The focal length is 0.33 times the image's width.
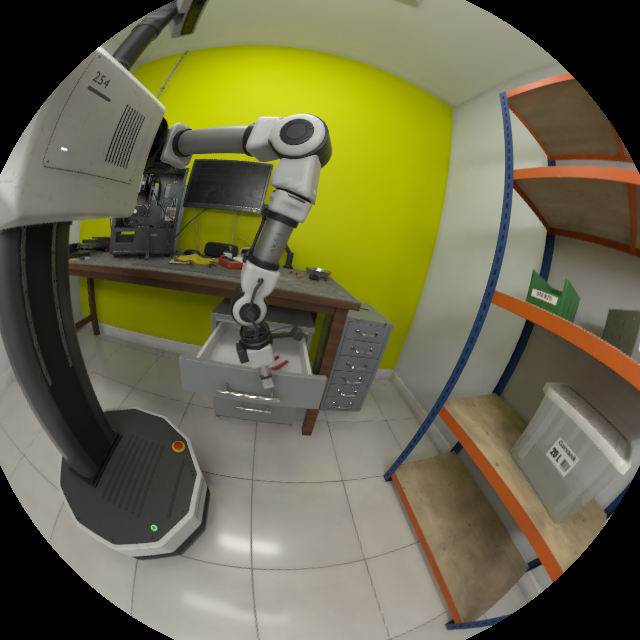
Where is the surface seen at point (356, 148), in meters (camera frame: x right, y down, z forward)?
(0.238, -1.119, 1.051)

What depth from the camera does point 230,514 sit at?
1.646ft

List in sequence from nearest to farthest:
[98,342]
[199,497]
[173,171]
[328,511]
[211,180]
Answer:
[199,497] → [328,511] → [173,171] → [211,180] → [98,342]

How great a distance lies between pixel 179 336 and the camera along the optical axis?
4.335 feet

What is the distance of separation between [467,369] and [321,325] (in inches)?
38.75

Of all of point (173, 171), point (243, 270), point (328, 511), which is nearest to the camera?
point (243, 270)

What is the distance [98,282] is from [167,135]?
166.6 centimetres

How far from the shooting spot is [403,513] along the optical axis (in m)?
0.606

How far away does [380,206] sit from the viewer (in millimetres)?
1221

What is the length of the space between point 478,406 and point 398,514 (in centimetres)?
58.3

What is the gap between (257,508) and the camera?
1.845ft

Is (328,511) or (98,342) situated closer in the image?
(328,511)

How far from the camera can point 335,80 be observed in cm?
80.2

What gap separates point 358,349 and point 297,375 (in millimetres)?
605

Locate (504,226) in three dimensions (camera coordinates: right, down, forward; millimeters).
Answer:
(565, -287, 428)

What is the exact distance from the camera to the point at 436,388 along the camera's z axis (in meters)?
1.178

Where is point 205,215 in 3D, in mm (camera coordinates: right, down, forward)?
(-714, -651, 1076)

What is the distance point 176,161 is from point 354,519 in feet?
4.222

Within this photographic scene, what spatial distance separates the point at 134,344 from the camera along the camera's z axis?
4.053 ft

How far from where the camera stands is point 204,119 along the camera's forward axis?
801 millimetres

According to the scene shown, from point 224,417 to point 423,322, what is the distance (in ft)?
4.741

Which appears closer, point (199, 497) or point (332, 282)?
point (199, 497)

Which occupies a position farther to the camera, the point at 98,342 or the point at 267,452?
the point at 98,342
